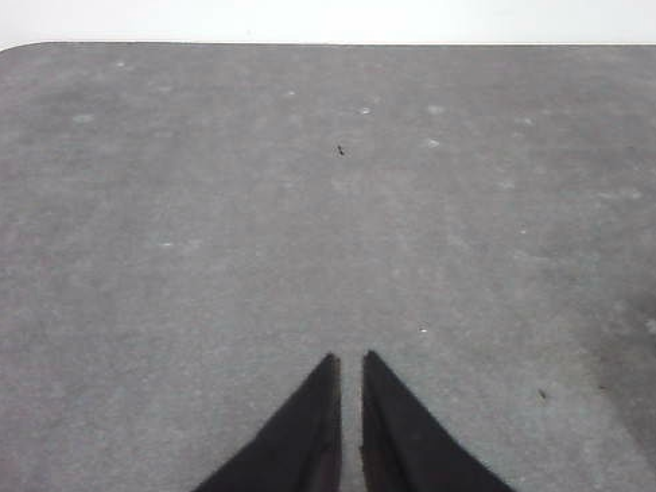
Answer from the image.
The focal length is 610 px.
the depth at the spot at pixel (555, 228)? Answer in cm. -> 38.7 centimetres, roughly.
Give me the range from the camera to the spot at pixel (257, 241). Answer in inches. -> About 14.6 inches from the camera.
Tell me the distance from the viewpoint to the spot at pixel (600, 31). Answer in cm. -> The spot at pixel (600, 31) sits about 71.4 centimetres away.
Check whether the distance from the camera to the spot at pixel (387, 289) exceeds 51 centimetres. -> no
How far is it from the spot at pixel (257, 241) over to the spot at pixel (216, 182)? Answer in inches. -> Somewhere around 3.2 inches.
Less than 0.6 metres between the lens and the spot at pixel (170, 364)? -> yes
